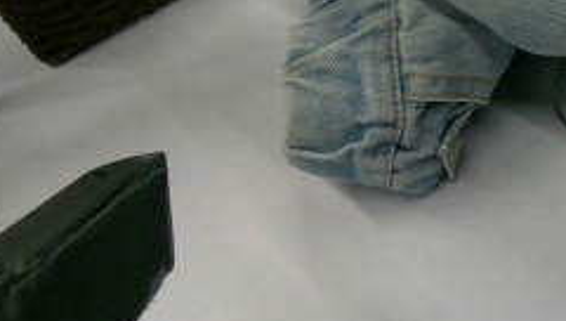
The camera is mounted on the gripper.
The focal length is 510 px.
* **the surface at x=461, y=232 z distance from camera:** 8 in.
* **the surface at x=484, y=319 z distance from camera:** 7 in.
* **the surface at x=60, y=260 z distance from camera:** 3 in.
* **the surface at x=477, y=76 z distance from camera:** 7 in.
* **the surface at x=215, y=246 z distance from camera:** 9 in.
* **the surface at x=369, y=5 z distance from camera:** 8 in.
